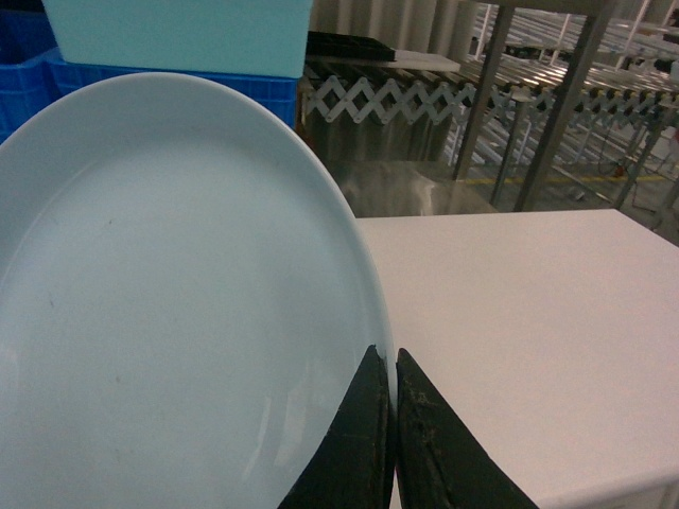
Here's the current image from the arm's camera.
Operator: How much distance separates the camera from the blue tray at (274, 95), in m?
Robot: 0.595 meters
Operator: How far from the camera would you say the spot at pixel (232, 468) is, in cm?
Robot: 11.7 centimeters
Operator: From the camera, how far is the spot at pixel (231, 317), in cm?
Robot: 12.5 centimeters
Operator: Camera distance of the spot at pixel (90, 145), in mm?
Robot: 140 millimeters
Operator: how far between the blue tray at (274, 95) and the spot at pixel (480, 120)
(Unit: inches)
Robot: 43.7 inches
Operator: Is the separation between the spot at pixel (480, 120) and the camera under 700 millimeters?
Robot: no
